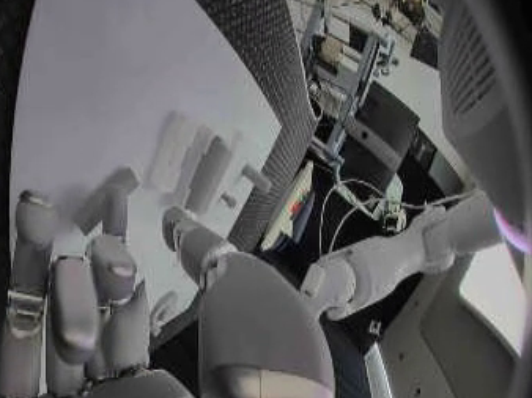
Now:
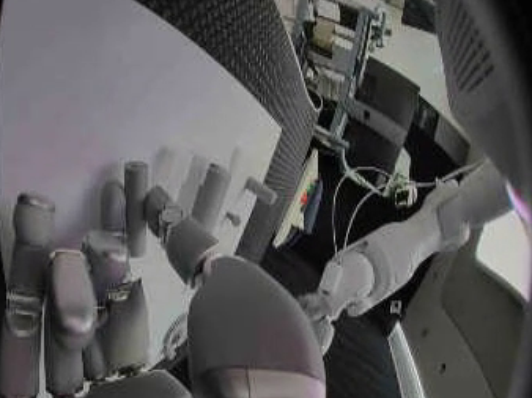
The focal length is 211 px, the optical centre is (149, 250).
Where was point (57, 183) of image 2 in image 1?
[74, 119]
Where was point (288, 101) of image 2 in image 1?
[290, 100]
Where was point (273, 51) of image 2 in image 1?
[281, 49]
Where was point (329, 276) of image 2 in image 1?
[312, 277]
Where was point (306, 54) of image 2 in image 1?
[312, 66]
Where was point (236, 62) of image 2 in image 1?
[247, 51]
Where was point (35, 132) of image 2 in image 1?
[62, 65]
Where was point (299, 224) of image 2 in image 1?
[288, 231]
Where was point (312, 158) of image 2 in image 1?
[307, 169]
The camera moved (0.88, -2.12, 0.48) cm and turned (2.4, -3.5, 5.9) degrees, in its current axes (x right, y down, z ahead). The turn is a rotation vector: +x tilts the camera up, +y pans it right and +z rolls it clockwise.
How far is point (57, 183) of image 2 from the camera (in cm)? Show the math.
In image 1: (74, 119)
Lens distortion: too large to triangulate
Depth by eye: about 10.7 cm
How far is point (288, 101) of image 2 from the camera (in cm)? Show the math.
In image 1: (290, 100)
Lens distortion: too large to triangulate
Depth by eye: about 27.3 cm
